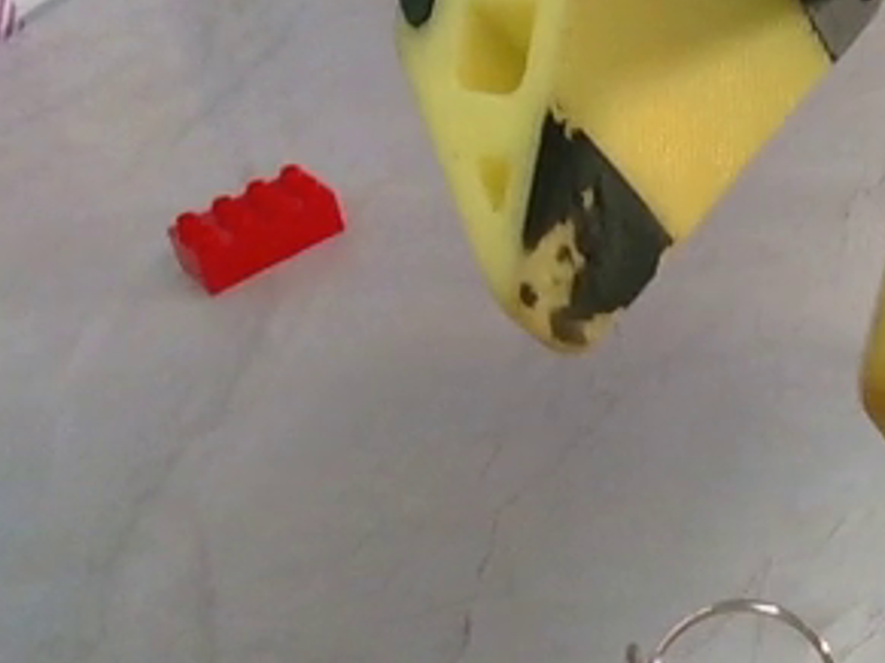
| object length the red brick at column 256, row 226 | 0.068 m |
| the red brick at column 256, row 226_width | 0.034 m |
